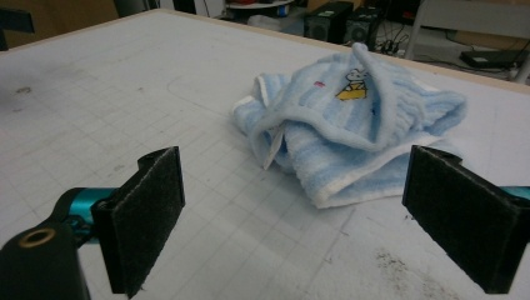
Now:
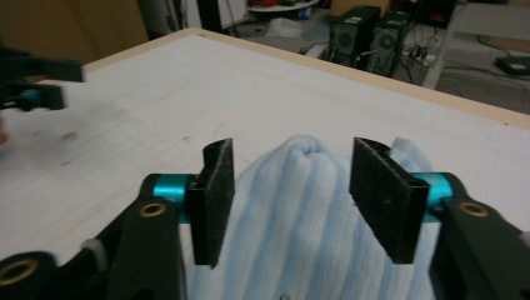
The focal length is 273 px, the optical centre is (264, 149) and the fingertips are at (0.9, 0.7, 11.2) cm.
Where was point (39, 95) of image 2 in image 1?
out of view
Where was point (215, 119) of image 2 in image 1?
[171, 74]
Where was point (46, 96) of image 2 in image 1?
out of view
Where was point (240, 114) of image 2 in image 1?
[196, 70]
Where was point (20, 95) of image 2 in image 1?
out of view
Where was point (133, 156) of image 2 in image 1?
[86, 104]
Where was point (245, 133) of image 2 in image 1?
[199, 84]
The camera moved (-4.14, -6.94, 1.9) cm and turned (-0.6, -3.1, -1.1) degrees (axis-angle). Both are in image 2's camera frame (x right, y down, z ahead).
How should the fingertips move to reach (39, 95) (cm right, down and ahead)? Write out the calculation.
Same point in image 1: out of view, so can't triangulate
Estimated depth ~ 24.5 cm
Right of the camera ~ -20.5 cm
Down from the camera ~ -4.9 cm
From the fingertips = (right, down, depth) - fingertips = (-20.5, -4.9, 24.5) - (0.9, 0.7, 11.2) = (-21.4, -5.6, 13.3) cm
Is that point where the fingertips would close? no
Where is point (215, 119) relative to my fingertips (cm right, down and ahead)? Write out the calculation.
Same point in image 1: (171, 74)
Lens distortion: small
Corrected for the turn = (171, 74) rotated by (0.6, 3.1, 1.1) degrees = (188, 71)
Shift in y = 71 - 119 = -48 px
Pixels from centre = 71 - 149 = -78 px
Depth = (focal length * move down - pixels from centre * move ahead) / shift = (273 * (-6.94) - (-78) * 1.9) / (-48) = (-1894.62 - (-148.2)) / (-48) = -1746.42 / (-48) = 36.4 cm
Right of the camera = (x - centre x) * depth / focal length = (215 - 264) * 36.4 / 273 = -6.5 cm
Down from the camera = (y - centre y) * depth / focal length = (119 - 149) * 36.4 / 273 = -4.0 cm
From the fingertips = (right, down, depth) - fingertips = (-6.5, -4.0, 36.4) - (0.9, 0.7, 11.2) = (-7.4, -4.7, 25.2) cm
Is that point where the fingertips would close? no
